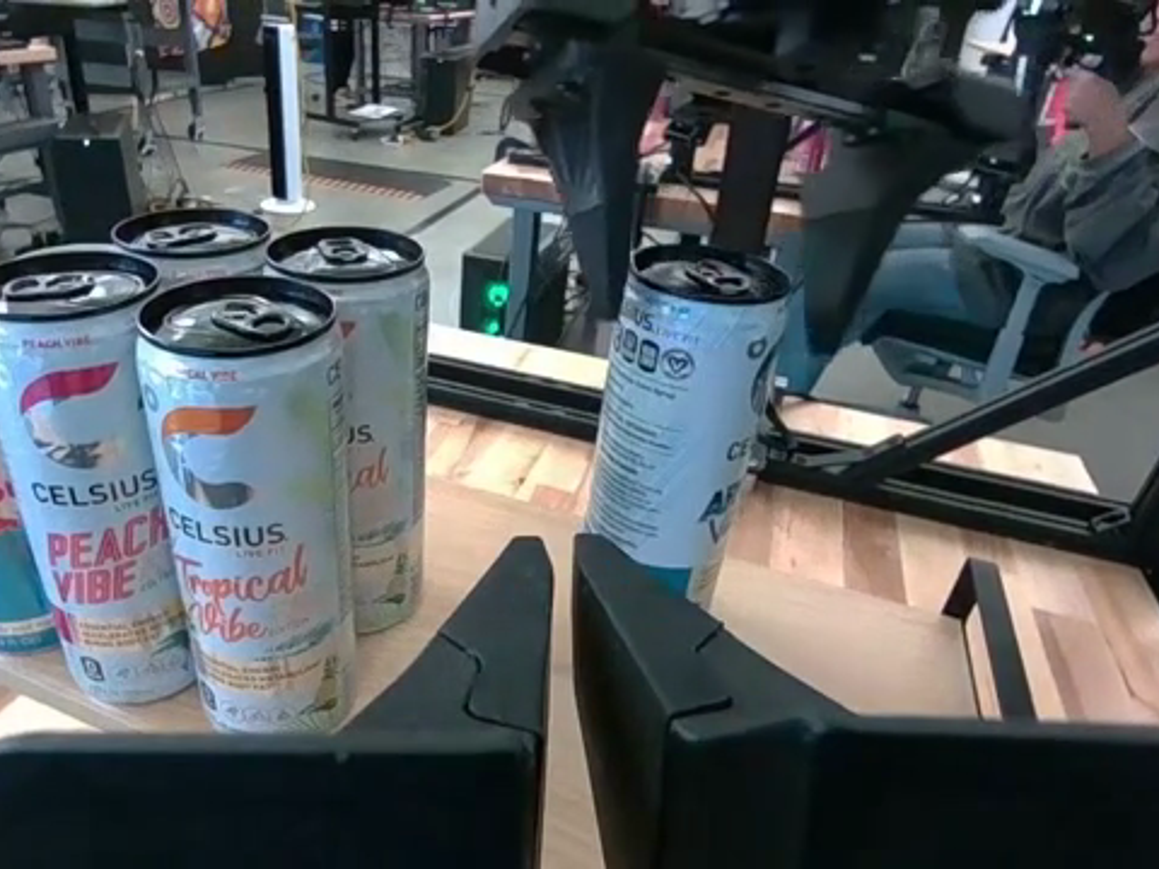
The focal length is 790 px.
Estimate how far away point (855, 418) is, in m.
0.79
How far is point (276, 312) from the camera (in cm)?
21.9
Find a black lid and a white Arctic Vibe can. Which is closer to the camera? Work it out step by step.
Black lid: at (252, 315), depth ≈ 21.7 cm
White Arctic Vibe can: at (703, 305), depth ≈ 24.4 cm
Comparison: 21.7 < 24.4
Answer: black lid
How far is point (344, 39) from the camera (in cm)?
565.8
